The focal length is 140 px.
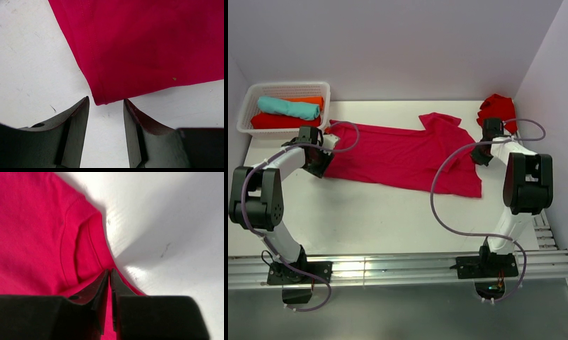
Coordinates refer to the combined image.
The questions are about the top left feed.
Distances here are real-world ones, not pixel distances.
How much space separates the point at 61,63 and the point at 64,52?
0.048ft

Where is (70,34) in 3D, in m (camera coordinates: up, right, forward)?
(0.050, -0.040, 0.135)

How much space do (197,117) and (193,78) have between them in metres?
0.063

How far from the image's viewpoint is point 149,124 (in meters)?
0.078

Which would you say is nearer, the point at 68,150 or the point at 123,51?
the point at 68,150

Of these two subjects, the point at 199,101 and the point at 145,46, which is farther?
the point at 199,101

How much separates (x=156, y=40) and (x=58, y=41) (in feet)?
0.331

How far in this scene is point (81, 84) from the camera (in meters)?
0.167

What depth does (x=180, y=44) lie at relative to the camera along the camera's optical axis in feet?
0.403

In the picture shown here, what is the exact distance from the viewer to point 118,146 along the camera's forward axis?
8.17 inches

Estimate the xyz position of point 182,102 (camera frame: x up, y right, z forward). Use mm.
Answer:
(-21, 81, 156)

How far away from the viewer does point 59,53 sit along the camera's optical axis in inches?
6.03

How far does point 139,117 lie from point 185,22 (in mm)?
90

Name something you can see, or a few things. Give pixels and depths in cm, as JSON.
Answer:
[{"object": "crimson t-shirt", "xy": [147, 45], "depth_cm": 12.8}]

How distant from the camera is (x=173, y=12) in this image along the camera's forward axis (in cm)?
11.3

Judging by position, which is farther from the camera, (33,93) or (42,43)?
(33,93)

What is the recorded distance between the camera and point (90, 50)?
136 millimetres

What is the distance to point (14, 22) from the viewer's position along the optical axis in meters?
0.146
